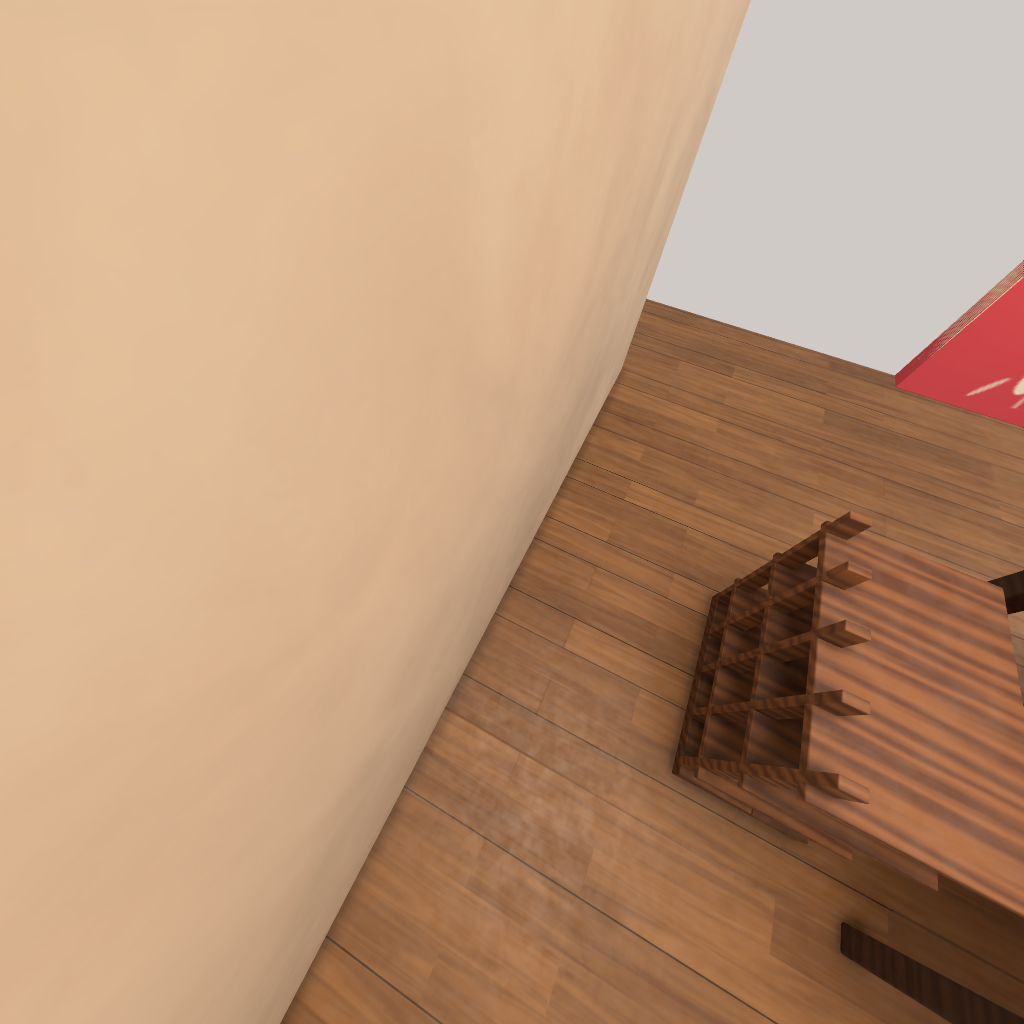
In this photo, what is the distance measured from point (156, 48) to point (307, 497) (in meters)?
0.202

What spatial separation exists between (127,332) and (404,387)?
188mm

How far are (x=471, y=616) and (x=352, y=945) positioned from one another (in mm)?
908

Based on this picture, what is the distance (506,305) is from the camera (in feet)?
1.428

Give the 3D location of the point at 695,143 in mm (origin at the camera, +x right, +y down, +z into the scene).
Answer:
(590, -1184, 1236)

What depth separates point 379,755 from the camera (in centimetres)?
74.8

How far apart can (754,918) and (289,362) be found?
168.1 centimetres

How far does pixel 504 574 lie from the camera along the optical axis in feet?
4.222

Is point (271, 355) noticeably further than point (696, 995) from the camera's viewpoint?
No

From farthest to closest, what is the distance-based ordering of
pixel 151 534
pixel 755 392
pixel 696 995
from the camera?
pixel 755 392 > pixel 696 995 > pixel 151 534

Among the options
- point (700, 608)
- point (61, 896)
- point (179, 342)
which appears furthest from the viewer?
point (700, 608)

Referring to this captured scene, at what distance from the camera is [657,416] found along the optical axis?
6.596ft

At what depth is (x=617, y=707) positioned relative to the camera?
1.316m

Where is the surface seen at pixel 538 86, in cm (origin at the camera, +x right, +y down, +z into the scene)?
(2.2, -35.2, 31.8)

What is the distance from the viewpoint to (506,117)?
296mm

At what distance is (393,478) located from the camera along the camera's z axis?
36.4cm

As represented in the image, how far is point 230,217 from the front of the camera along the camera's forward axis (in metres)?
0.158

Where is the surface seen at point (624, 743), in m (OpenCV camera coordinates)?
(0.370, 0.761, 1.264)

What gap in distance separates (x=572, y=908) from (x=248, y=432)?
1456mm

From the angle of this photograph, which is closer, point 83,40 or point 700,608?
point 83,40

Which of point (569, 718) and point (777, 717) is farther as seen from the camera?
point (569, 718)

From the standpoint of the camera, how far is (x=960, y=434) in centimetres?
203.7

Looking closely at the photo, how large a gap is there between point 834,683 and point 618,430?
1395 millimetres
